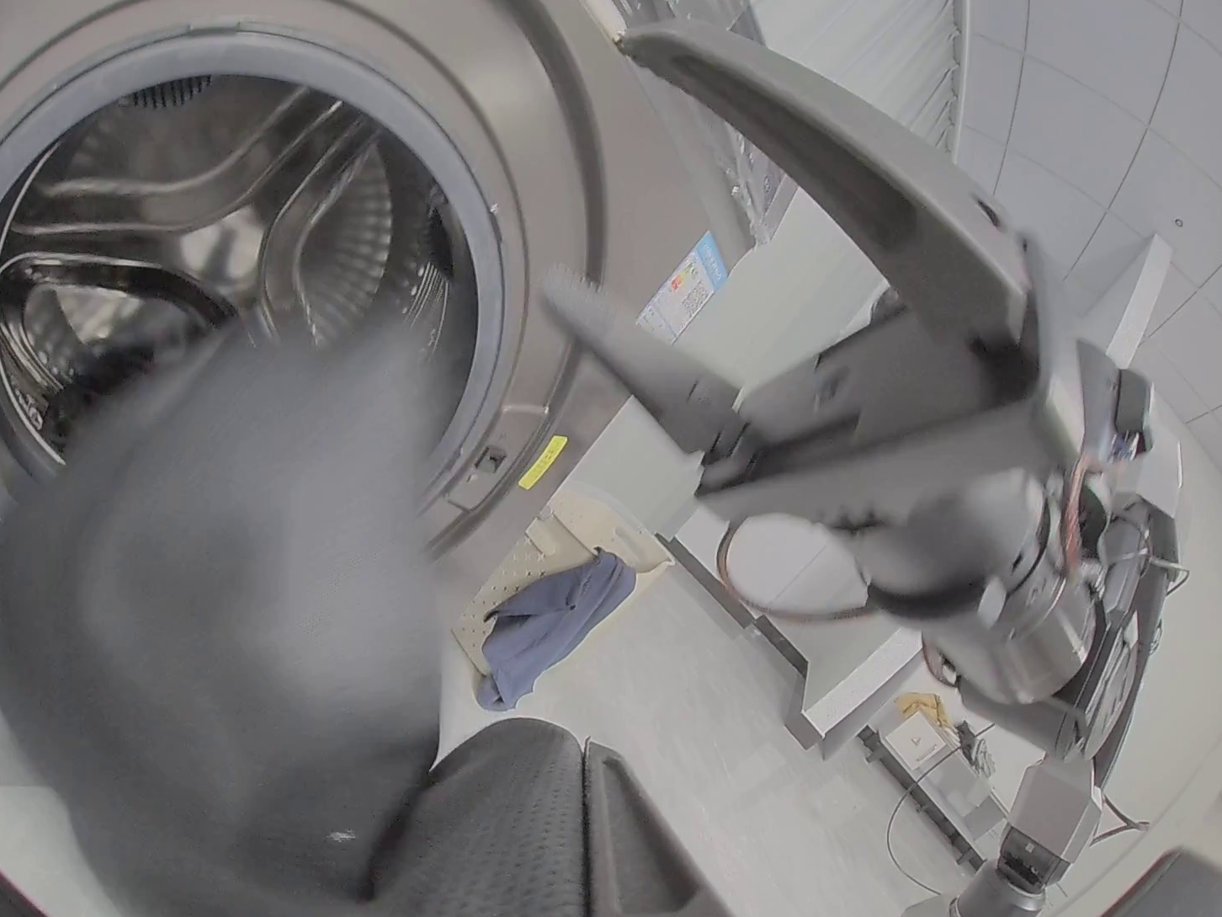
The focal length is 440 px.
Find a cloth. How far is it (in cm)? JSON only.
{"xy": [545, 620], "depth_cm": 67.4}
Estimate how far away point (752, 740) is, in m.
1.326
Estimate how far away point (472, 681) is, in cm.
75.3
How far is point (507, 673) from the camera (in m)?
0.694
